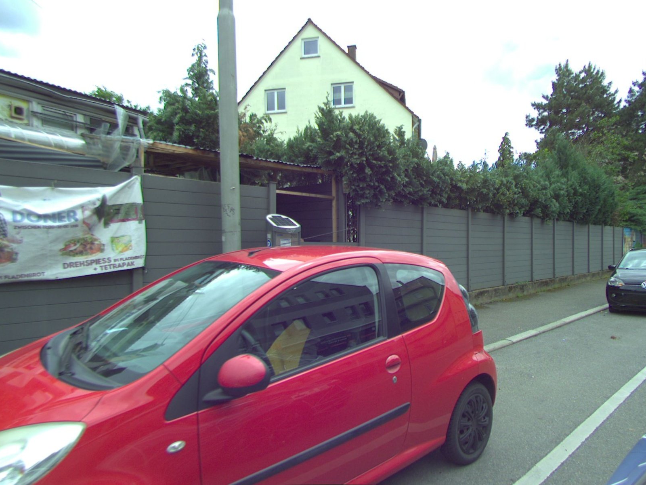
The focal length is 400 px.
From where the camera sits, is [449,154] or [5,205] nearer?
[5,205]

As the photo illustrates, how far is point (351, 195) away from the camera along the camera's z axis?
6.73 metres

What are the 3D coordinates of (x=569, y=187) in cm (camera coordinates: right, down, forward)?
(810, -173, 1293)

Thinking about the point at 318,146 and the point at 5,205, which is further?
the point at 318,146

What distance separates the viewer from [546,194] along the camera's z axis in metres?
11.2

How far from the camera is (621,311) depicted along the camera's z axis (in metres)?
8.77

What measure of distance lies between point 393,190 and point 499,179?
4.40m

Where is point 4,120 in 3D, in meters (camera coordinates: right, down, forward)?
(-4.30, -1.59, 5.52)

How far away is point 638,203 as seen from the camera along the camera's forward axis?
59.3ft

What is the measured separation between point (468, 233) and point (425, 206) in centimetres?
180

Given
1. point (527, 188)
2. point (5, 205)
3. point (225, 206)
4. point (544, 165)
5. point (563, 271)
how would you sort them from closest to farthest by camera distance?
point (5, 205) → point (225, 206) → point (527, 188) → point (563, 271) → point (544, 165)

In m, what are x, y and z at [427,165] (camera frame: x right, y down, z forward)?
(2.01, -1.43, 7.63)

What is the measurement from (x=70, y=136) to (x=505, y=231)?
958 cm

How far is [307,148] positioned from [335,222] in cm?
130

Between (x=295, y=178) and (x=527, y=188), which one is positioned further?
(x=527, y=188)

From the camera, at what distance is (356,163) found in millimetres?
6213

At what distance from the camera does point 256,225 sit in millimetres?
5541

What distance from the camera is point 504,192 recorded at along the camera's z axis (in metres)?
9.94

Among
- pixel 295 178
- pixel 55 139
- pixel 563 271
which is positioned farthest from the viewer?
pixel 563 271

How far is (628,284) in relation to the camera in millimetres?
8588

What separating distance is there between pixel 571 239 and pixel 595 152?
11780 mm

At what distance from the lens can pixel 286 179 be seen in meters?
7.73

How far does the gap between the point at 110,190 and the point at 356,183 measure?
373 centimetres
